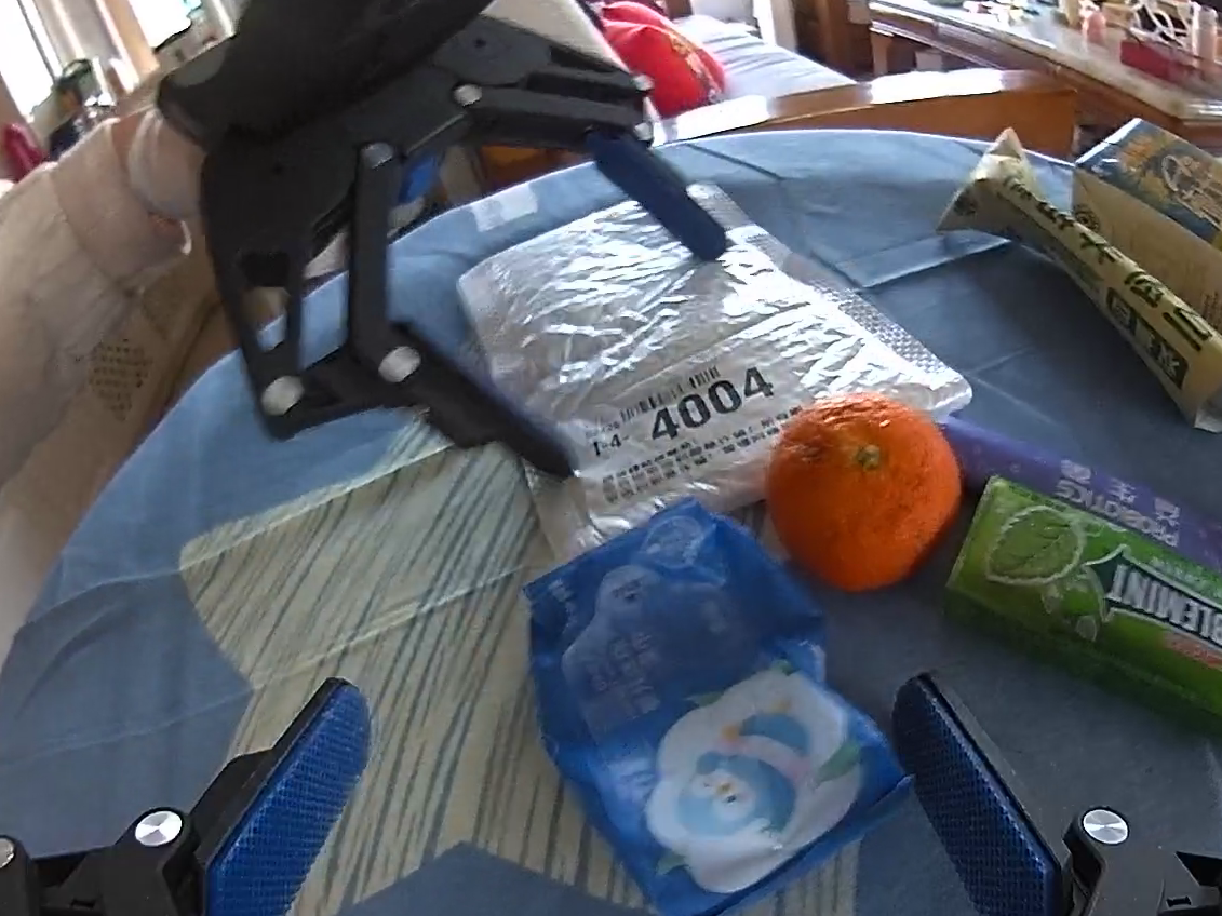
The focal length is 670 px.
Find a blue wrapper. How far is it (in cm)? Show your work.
Pixel: (701, 739)
Edges: (570, 781), (821, 644)
Span in the image = √((821 − 570)² + (781 − 644)²) = 286 px
True span ≈ 5.0 cm
Depth = focal length × true span ÷ span in the image = 670 × 5.0 ÷ 286 = 11.7 cm
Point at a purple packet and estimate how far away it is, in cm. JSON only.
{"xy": [983, 452], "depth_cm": 13.0}
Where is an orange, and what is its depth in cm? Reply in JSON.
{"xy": [863, 485], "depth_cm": 11.4}
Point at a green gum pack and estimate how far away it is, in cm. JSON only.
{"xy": [1073, 588], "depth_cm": 9.9}
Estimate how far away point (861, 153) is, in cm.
24.4
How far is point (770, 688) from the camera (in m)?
0.11
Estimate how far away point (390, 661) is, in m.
0.15
